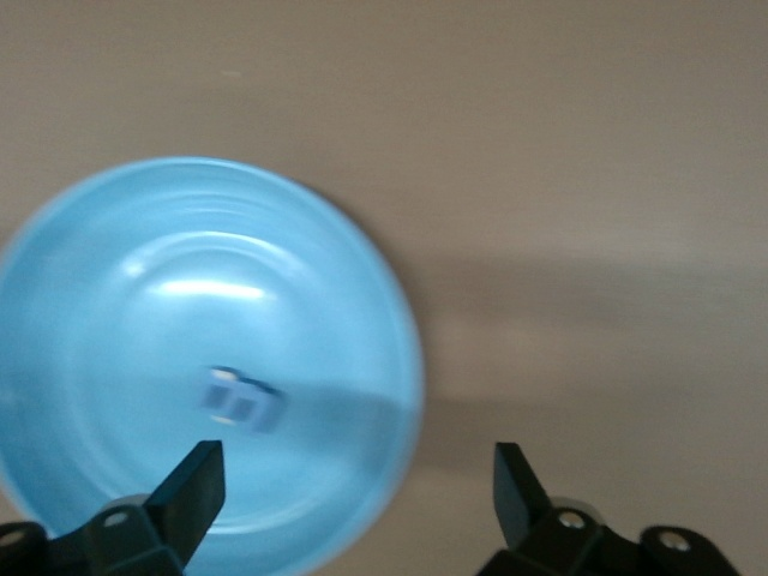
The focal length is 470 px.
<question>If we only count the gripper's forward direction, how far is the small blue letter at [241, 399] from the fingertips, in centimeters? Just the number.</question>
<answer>5.9</answer>
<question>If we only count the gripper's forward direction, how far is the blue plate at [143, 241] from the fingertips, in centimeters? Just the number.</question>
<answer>6.4</answer>
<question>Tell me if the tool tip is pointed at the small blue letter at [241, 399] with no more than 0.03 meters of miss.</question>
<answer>nope</answer>
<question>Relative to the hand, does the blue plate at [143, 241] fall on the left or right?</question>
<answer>left</answer>
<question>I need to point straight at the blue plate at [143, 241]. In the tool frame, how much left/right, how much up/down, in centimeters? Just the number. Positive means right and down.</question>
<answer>[-10.7, -8.1]</answer>
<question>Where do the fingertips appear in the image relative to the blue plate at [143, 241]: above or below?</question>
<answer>below</answer>
